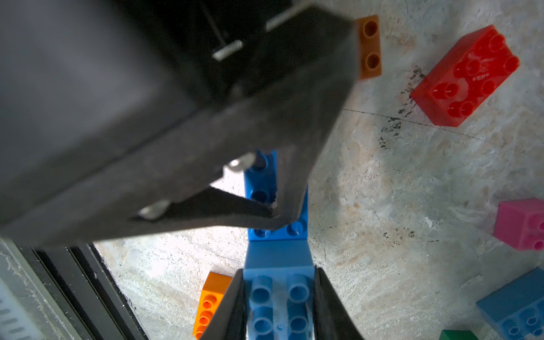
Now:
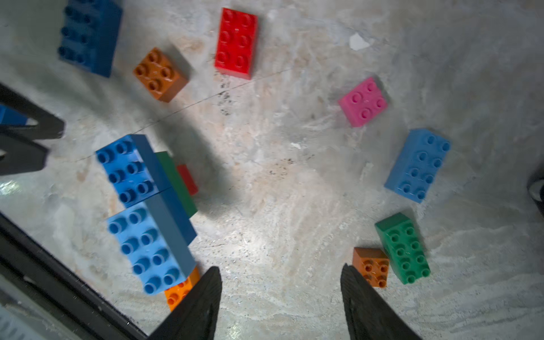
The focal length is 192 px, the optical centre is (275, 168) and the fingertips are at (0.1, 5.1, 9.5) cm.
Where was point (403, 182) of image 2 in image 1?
[515, 323]
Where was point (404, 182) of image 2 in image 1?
[516, 324]
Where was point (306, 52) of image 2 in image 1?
[510, 133]
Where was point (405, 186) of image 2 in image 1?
[515, 327]
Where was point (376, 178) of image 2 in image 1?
[475, 292]
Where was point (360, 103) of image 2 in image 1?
out of view
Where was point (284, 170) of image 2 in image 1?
[399, 239]
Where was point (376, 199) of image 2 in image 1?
[461, 310]
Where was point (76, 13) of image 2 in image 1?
out of view
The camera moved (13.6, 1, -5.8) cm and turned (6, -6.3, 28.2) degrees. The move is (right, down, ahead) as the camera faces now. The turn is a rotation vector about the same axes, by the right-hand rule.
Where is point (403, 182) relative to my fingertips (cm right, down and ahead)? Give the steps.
Same point in image 1: (515, 323)
Lens distortion: small
Without the rotation = (515, 323) rotated by (-6, 6.3, -28.2) degrees = (666, 213)
Parallax in x = 666 - 403 = 263 px
Pixels from centre = 666 - 275 = 391 px
Depth = (focal length * move right - pixels from centre * move ahead) / parallax = (192 * 13.6 - 391 * (-5.8)) / 263 = (2611.2 - (-2267.8)) / 263 = 4879 / 263 = 18.6 cm
Right of the camera = (x - centre x) * depth / focal length = (403 - 275) * 18.6 / 192 = 12.4 cm
Down from the camera = (y - centre y) * depth / focal length = (182 - 168) * 18.6 / 192 = 1.4 cm
Offset = (right, down, depth) - fingertips = (12.4, 1.4, 18.6) - (0.1, 5.1, 9.5) = (12.3, -3.7, 9.1) cm
If I closed now, would that point be between the fingertips? no
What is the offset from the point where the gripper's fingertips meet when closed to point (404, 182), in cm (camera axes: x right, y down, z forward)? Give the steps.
Same point in image 1: (516, 324)
Lens distortion: small
Without the rotation = (516, 324) rotated by (-6, 6.3, -28.2) degrees = (668, 214)
Parallax in x = 668 - 404 = 264 px
Pixels from centre = 668 - 275 = 393 px
Depth = (focal length * move right - pixels from centre * move ahead) / parallax = (192 * 13.6 - 393 * (-5.8)) / 264 = (2611.2 - (-2279.4)) / 264 = 4890.6 / 264 = 18.5 cm
Right of the camera = (x - centre x) * depth / focal length = (404 - 275) * 18.5 / 192 = 12.4 cm
Down from the camera = (y - centre y) * depth / focal length = (182 - 168) * 18.5 / 192 = 1.3 cm
Offset = (right, down, depth) - fingertips = (12.4, 1.3, 18.5) - (0.1, 5.1, 9.5) = (12.3, -3.8, 9.0) cm
If I closed now, would that point be between the fingertips? no
